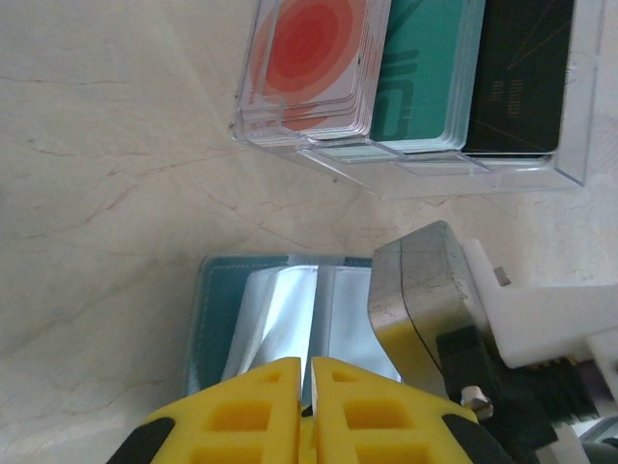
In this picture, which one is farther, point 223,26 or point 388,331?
point 223,26

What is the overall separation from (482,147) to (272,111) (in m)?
0.080

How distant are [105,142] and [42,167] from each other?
0.86 inches

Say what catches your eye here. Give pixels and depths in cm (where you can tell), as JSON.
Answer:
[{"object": "table", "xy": [97, 193], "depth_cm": 13.4}, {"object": "card holder", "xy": [210, 309], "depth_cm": 16.0}, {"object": "thin pale card", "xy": [286, 324], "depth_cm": 17.9}, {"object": "clear tray", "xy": [406, 179]}]

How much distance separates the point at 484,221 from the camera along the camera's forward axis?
284 millimetres

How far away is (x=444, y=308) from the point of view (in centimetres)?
7.7

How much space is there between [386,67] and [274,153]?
0.061m

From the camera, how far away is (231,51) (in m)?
0.162

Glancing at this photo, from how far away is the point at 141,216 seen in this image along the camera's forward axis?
0.143 m

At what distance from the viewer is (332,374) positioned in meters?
0.079

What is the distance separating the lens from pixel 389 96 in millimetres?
140

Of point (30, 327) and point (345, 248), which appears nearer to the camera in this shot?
point (30, 327)

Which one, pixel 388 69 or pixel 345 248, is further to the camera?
pixel 345 248

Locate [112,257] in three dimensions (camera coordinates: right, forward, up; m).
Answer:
(-0.070, 0.137, -0.009)

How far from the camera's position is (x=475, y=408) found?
2.98 inches

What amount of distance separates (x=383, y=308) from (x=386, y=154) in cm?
7.9

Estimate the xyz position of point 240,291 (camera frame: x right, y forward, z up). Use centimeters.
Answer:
(-2.8, 16.8, -2.6)

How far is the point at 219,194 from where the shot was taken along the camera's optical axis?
0.528 feet
